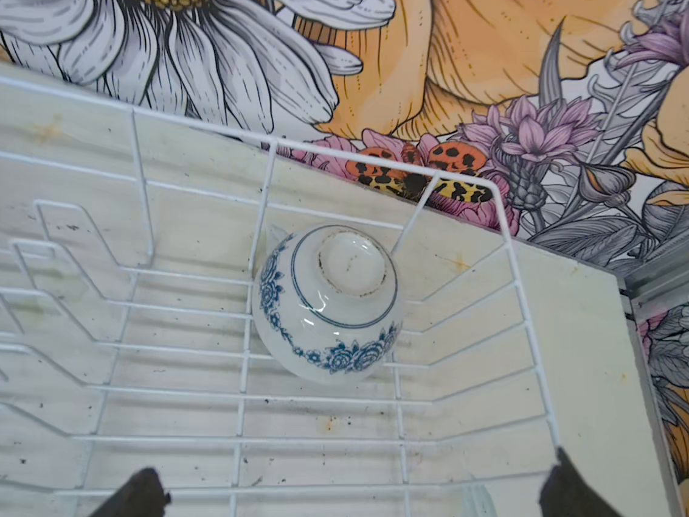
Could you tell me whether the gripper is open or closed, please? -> It is open.
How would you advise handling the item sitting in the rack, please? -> Grip it gently, as it may break.
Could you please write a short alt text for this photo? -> A white cup with a blue floral pattern rests upside down in a white wire rack beside a colourful flower-patterned wall.
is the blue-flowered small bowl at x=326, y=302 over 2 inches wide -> Yes.
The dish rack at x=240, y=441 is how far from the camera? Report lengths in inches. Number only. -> 10.7
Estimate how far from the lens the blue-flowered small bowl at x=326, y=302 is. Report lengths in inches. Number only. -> 10.1
